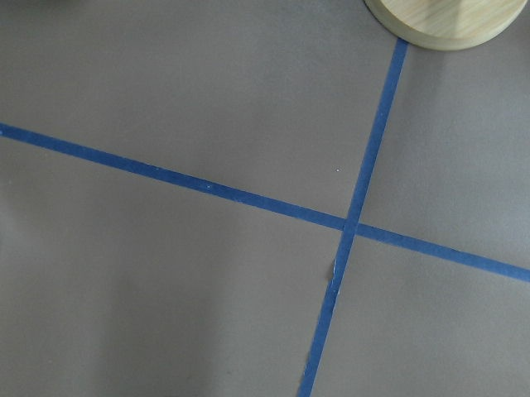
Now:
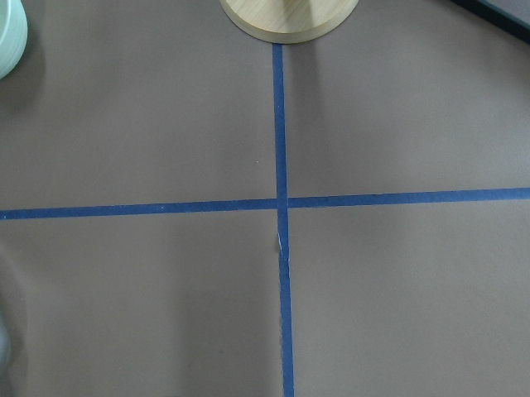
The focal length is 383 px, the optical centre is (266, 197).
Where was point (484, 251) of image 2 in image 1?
out of view
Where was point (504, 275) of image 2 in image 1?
out of view
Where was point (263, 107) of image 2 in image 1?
[367, 112]
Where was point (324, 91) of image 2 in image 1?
[439, 108]
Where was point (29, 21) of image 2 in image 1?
out of view
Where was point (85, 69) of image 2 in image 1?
[168, 23]
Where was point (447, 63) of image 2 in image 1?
out of view
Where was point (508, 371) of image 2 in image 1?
out of view
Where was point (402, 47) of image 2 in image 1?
out of view
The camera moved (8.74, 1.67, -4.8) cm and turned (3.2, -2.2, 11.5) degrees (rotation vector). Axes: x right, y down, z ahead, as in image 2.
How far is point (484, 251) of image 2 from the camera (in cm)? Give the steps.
In image 1: out of view, so can't triangulate
Depth ≈ 34.7 cm
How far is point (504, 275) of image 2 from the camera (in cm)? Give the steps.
In image 1: out of view, so can't triangulate
Depth ≈ 34.4 cm
